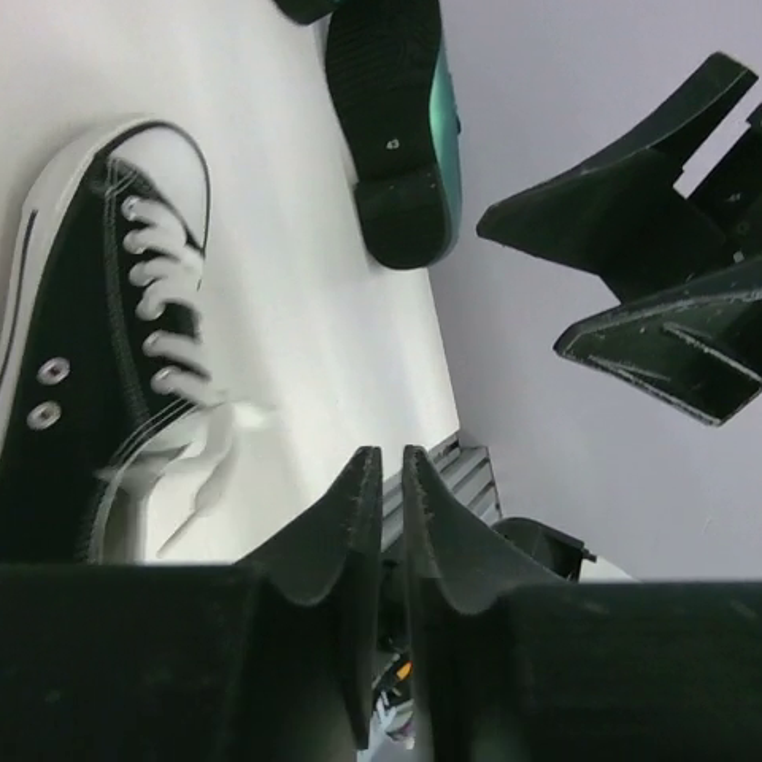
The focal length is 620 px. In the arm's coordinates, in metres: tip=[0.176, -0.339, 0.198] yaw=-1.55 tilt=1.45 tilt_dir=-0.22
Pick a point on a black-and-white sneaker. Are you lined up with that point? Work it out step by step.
Black-and-white sneaker: pixel (100, 397)
Going straight down, the gripper lands at: (38, 517)
Gap right in the image ≈ 0.006 m
Gap up in the image ≈ 0.044 m
Image right, in the arm's axes = (cos(yaw), sin(yaw)) = (cos(-1.55), sin(-1.55)) = (0.021, -1.000)
Image up, in the arm's axes = (-sin(yaw), cos(yaw)) = (1.000, 0.021)
Move = gap right · image right + gap up · image up = 0.006 · (0.021, -1.000) + 0.044 · (1.000, 0.021) = (0.044, -0.005) m
Target = tip + move = (0.176, -0.339) + (0.044, -0.005) = (0.220, -0.344) m
Distance to move = √(0.044² + (-0.005)²) = 0.044 m
Lined up (within 0.02 m)? 0.044 ≥ 0.02, so no
